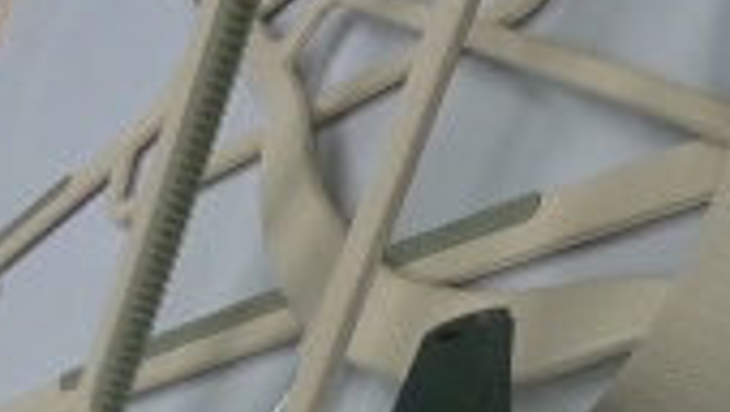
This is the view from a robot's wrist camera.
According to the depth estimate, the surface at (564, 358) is 148 mm from the camera.
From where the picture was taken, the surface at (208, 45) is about 177 mm away.
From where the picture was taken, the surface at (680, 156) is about 153 mm away.
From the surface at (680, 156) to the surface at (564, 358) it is 40 mm.
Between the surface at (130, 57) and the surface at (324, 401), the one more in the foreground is the surface at (324, 401).
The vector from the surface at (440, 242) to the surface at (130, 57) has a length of 184 mm.
